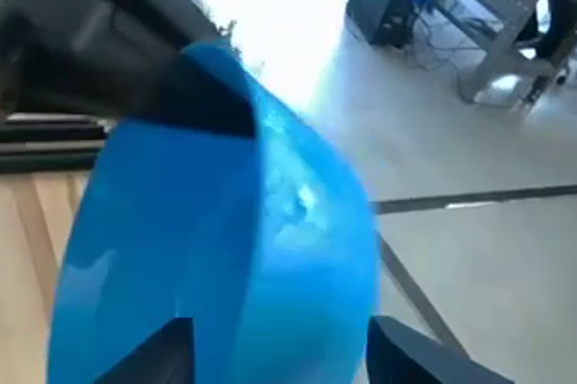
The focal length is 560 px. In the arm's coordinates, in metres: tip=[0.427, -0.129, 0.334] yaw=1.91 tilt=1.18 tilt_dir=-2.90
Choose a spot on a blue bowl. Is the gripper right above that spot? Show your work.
Blue bowl: pixel (222, 239)
Going straight down, the gripper lands at: (295, 349)
Error right in the image ~ -0.009 m
Error up in the image ~ 0.069 m
Image right, in the arm's axes = (cos(yaw), sin(yaw)) = (cos(1.91), sin(1.91)) = (-0.333, 0.943)
Image up, in the arm's axes = (-sin(yaw), cos(yaw)) = (-0.943, -0.333)
Move = error right * image right + error up * image up = -0.009 * (-0.333, 0.943) + 0.069 * (-0.943, -0.333) = (-0.062, -0.031) m
Goal = tip + move = (0.427, -0.129) + (-0.062, -0.031) = (0.365, -0.160) m
Length of the move = sqrt((-0.062)**2 + (-0.031)**2) = 0.069 m
Lined up (within 0.02 m)? 0.069 >= 0.02, so no
